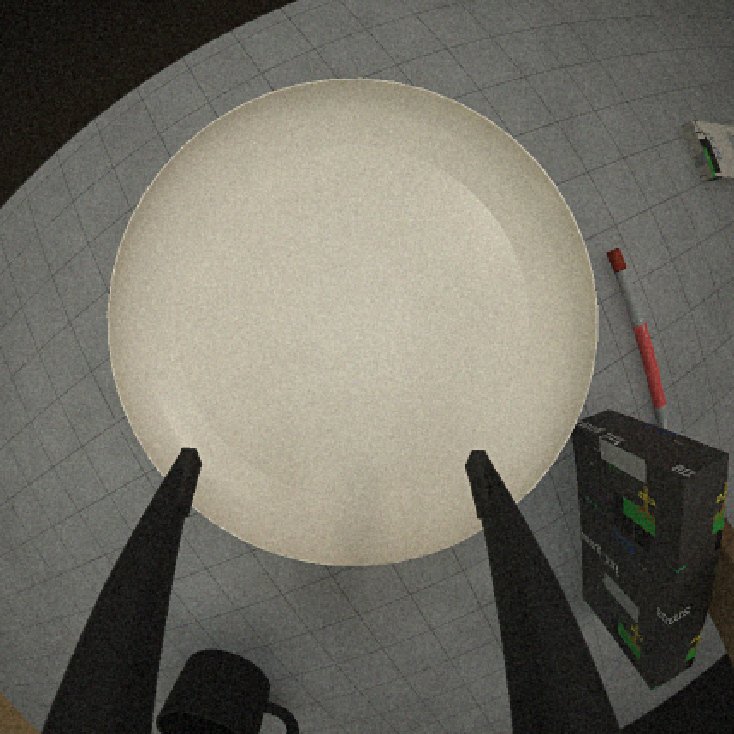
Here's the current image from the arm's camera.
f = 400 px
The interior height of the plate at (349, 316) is 28 millimeters.
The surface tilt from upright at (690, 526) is 88°.
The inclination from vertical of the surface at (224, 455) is 68°.
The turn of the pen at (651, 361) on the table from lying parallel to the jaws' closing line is 64°.
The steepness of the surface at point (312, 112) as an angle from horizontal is 39°.
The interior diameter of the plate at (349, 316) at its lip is 259 millimeters.
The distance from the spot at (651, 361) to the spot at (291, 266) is 227 millimeters.
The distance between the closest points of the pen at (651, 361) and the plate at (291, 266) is 38 millimeters.
